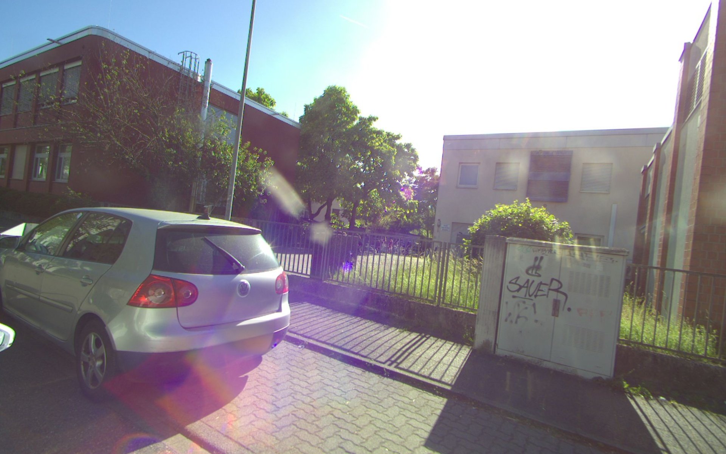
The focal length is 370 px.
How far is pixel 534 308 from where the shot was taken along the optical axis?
193 inches

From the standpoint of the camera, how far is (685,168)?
750 cm

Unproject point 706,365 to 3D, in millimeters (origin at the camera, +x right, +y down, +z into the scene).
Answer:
(4144, 1491, 4521)

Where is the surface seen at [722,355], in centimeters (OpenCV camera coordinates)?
(458, 145, 477)

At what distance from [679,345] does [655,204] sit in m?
7.19

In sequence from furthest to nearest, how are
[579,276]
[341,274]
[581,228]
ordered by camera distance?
[581,228]
[341,274]
[579,276]

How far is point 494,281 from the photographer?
17.0 ft

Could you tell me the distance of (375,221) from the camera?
3674 cm

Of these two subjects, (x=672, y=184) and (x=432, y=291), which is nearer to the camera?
(x=432, y=291)

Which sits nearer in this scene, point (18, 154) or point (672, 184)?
point (672, 184)

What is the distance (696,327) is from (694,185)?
2.55m

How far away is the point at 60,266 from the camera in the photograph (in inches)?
132

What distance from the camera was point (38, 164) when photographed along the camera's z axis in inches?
784

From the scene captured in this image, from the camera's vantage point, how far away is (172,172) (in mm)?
17239

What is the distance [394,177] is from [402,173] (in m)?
1.48

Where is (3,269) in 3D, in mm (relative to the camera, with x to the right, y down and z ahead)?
(-3919, 338, 4045)

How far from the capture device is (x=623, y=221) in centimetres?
1880

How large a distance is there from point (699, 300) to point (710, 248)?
30.5 inches

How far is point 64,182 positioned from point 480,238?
1971 cm

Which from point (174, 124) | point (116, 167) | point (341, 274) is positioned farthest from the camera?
point (116, 167)

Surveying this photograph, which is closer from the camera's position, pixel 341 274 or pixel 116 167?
pixel 341 274

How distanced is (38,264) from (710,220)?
8.63 m

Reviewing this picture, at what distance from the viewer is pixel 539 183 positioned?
20.7m
